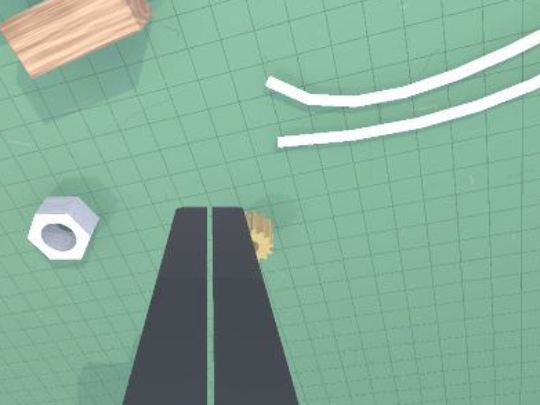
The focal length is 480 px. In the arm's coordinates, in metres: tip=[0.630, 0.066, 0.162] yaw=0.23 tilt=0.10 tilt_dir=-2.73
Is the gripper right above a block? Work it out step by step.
Block: at (78, 21)
Going straight down, the gripper lands at: (242, 10)
Error right in the picture: about -0.078 m
Error up in the picture: about 0.001 m
Picture right, in the arm's axes = (cos(yaw), sin(yaw)) = (cos(0.23), sin(0.23)) = (0.974, 0.228)
Picture up, in the arm's axes = (-sin(yaw), cos(yaw)) = (-0.228, 0.974)
Move = error right * picture right + error up * picture up = -0.078 * (0.974, 0.228) + 0.001 * (-0.228, 0.974) = (-0.076, -0.017) m
New position = tip + move = (0.630, 0.066) + (-0.076, -0.017) = (0.554, 0.049) m
Distance to move = sqrt((-0.076)^2 + (-0.017)^2) = 0.078 m
Lined up (within 0.02 m)? 0.078 >= 0.02, so no
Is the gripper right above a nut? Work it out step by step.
Nut: at (58, 237)
Going straight down, the gripper lands at: (242, 10)
Error right in the picture: about -0.124 m
Error up in the picture: about -0.158 m
Picture right, in the arm's axes = (cos(yaw), sin(yaw)) = (cos(0.23), sin(0.23)) = (0.974, 0.228)
Picture up, in the arm's axes = (-sin(yaw), cos(yaw)) = (-0.228, 0.974)
Move = error right * picture right + error up * picture up = -0.124 * (0.974, 0.228) + (-0.158) * (-0.228, 0.974) = (-0.085, -0.182) m
New position = tip + move = (0.630, 0.066) + (-0.085, -0.182) = (0.545, -0.116) m
Distance to move = sqrt((-0.085)^2 + (-0.182)^2) = 0.201 m
Lined up (within 0.02 m)? 0.201 >= 0.02, so no
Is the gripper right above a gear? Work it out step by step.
Gear: at (260, 234)
Going straight down, the gripper lands at: (242, 10)
Error right in the picture: about 0.017 m
Error up in the picture: about -0.135 m
Picture right, in the arm's axes = (cos(yaw), sin(yaw)) = (cos(0.23), sin(0.23)) = (0.974, 0.228)
Picture up, in the arm's axes = (-sin(yaw), cos(yaw)) = (-0.228, 0.974)
Move = error right * picture right + error up * picture up = 0.017 * (0.974, 0.228) + (-0.135) * (-0.228, 0.974) = (0.047, -0.128) m
New position = tip + move = (0.630, 0.066) + (0.047, -0.128) = (0.677, -0.062) m
Distance to move = sqrt(0.047^2 + (-0.128)^2) = 0.136 m
Lined up (within 0.02 m)? 0.136 >= 0.02, so no
